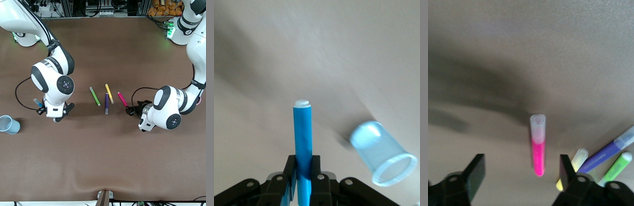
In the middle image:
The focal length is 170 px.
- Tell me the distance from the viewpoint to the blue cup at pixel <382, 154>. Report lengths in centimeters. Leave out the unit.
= 29.5
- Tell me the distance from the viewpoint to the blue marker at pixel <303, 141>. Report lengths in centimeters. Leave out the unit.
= 13.7
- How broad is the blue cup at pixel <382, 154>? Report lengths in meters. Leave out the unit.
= 0.073
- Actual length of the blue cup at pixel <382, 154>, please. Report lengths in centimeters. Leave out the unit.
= 13.5
